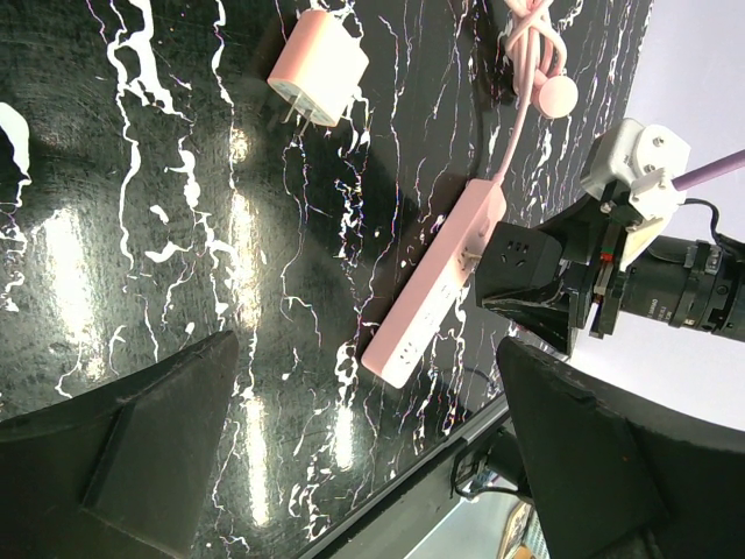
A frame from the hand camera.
Which direction should the plug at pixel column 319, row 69 be pushed, away from the camera or toward the camera, so it ends up the same distance from the lens as the long pink power strip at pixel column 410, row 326?
away from the camera
Rotate this image 180 degrees: would the plug then appear higher than the long pink power strip?
no
